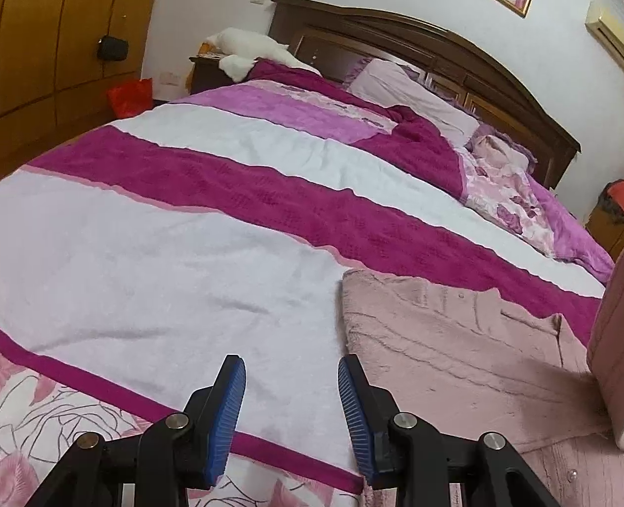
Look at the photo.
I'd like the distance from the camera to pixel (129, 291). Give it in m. 0.194
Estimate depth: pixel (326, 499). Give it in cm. 12.7
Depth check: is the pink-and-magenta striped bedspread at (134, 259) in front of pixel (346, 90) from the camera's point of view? yes
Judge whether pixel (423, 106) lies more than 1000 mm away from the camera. yes
